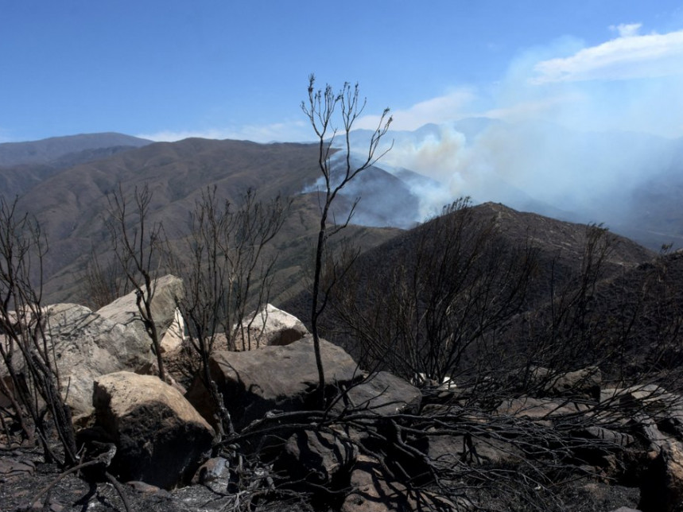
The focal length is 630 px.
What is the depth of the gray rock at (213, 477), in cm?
489.1
